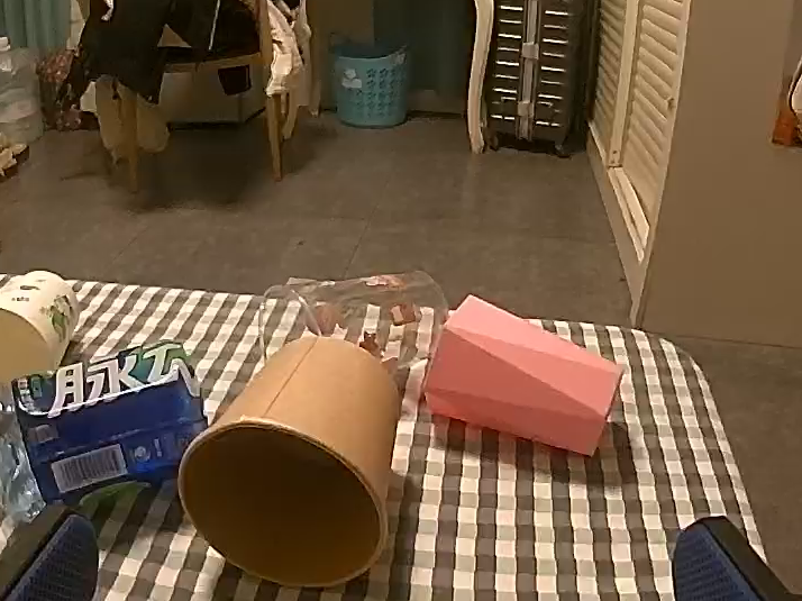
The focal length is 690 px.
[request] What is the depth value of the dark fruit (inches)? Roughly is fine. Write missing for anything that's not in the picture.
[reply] missing
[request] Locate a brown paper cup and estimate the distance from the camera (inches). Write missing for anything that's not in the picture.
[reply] (297, 466), 13 in
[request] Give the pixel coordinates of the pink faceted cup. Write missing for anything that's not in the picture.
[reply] (519, 374)
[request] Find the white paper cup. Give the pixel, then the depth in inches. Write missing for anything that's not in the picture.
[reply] (14, 329), 14 in
